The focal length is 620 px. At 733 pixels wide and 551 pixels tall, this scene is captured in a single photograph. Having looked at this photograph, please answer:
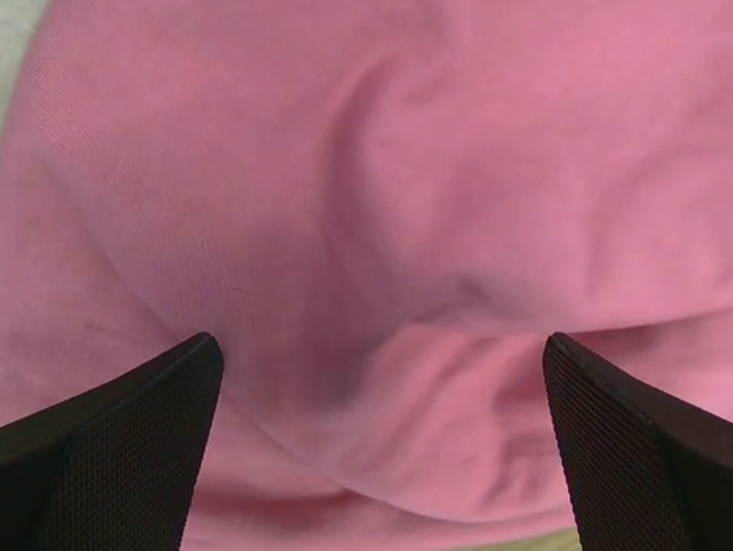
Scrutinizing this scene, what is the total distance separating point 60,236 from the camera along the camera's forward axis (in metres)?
0.160

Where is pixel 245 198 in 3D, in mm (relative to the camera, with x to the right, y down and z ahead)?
(-32, -21, 166)

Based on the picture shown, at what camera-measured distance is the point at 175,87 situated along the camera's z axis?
156 mm

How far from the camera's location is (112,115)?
6.03 inches

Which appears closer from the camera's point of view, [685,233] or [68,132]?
[68,132]

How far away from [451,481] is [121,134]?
5.62 inches

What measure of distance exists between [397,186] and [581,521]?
0.319ft

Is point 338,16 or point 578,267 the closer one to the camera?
point 338,16

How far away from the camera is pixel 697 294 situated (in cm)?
19.9

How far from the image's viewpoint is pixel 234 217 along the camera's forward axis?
0.167 m

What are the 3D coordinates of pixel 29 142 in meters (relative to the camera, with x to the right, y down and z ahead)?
(-0.081, -0.032, 0.152)

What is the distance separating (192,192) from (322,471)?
0.305ft

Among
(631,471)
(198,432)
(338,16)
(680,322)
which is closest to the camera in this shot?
(631,471)

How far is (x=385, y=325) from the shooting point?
0.182m

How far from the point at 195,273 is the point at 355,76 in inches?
2.70

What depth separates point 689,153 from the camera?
0.196 meters

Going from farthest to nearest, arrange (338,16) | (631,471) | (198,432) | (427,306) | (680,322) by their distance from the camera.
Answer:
(680,322), (427,306), (338,16), (198,432), (631,471)

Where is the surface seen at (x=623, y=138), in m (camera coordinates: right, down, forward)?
(0.082, -0.043, 0.190)

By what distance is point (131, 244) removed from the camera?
0.531 ft

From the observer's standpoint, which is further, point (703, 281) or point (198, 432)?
point (703, 281)

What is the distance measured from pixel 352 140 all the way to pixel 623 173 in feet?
0.291

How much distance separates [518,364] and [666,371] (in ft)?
0.176

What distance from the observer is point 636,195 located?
192 millimetres
